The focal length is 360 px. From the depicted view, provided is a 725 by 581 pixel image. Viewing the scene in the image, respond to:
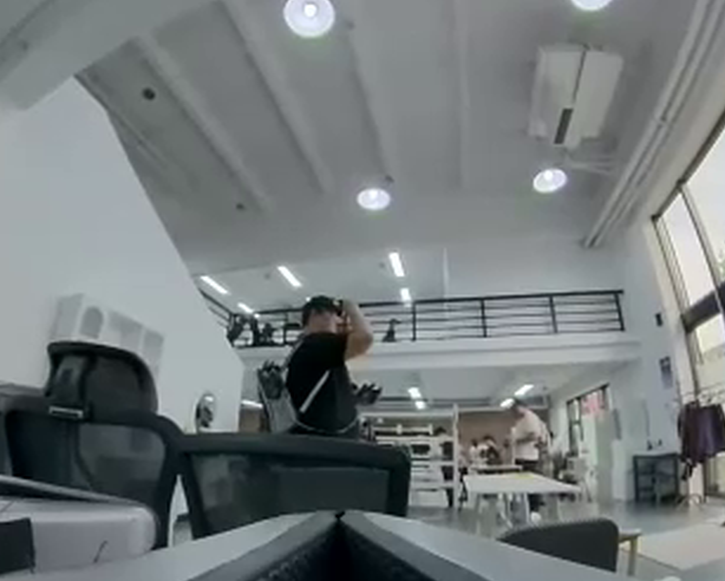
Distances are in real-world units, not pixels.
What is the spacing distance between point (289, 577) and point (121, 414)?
0.78m

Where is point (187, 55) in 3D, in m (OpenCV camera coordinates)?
(-1.993, -2.796, 3.581)

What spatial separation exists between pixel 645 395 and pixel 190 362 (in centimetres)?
557.1

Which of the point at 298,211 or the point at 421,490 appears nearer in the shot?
the point at 421,490

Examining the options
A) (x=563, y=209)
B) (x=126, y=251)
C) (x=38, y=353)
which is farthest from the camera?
(x=563, y=209)

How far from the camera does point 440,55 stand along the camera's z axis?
145.64 inches

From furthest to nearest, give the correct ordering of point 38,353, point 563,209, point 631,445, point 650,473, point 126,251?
1. point 563,209
2. point 631,445
3. point 650,473
4. point 126,251
5. point 38,353

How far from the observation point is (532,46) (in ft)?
11.16

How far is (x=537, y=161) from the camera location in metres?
4.72

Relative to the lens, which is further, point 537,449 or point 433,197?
point 433,197

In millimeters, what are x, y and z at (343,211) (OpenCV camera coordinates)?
(-297, -1266, 5657)

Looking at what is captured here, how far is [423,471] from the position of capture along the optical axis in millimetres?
4717

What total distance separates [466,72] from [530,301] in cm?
323.2

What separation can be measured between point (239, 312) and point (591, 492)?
6269mm

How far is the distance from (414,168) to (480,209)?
4.044 ft

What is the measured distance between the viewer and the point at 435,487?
4.46 metres

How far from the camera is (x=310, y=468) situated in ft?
1.84

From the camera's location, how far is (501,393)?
513.2cm

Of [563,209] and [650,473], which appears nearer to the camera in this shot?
[650,473]

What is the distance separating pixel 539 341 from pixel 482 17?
4.08 meters

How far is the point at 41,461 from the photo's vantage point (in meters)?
0.59

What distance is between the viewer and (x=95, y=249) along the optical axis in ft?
7.50

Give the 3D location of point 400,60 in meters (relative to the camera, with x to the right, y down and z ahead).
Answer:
(0.440, -2.654, 3.790)
